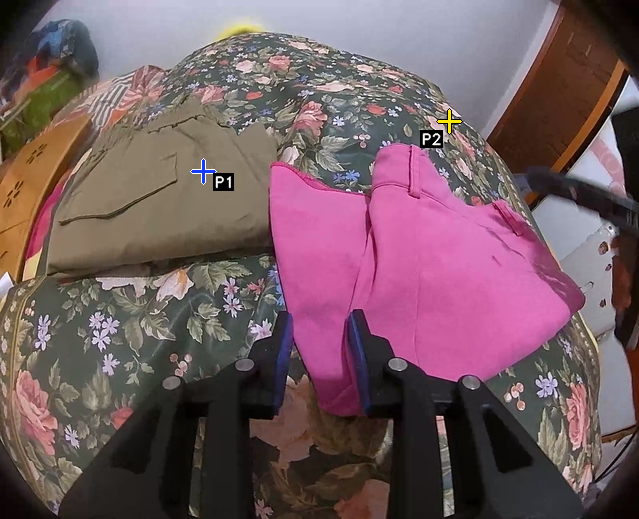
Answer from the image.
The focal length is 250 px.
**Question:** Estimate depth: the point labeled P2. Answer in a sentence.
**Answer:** The camera is separated from the point labeled P2 by 12.7 inches.

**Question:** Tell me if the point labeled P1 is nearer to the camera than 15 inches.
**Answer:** Yes.

